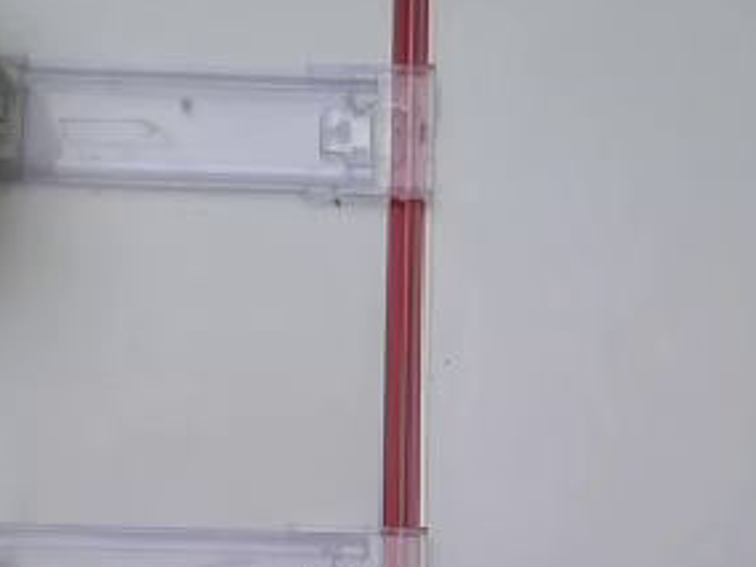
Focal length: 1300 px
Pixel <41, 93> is 0.0 in above the table.
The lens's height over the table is 13.9 in.
